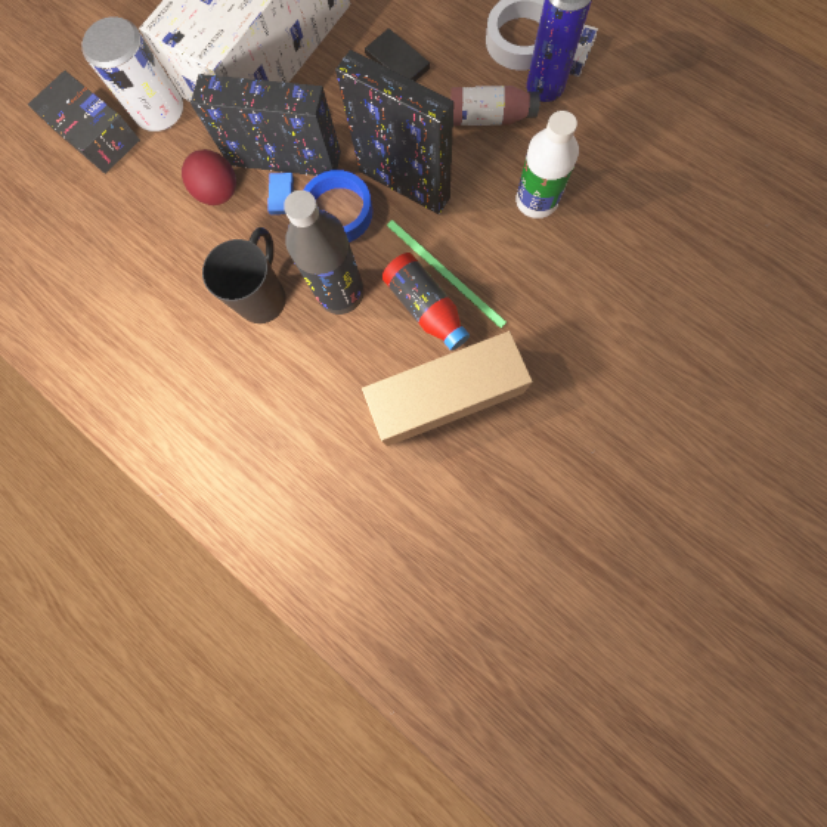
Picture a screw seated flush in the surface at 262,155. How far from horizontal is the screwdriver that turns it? 0 deg.
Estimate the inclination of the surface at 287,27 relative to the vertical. 0 deg.
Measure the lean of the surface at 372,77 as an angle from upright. 89 deg.
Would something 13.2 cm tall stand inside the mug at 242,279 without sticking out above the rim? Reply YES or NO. NO.
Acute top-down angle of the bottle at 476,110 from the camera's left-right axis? 1 deg.
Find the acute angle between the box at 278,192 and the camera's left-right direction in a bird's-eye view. 90 deg.
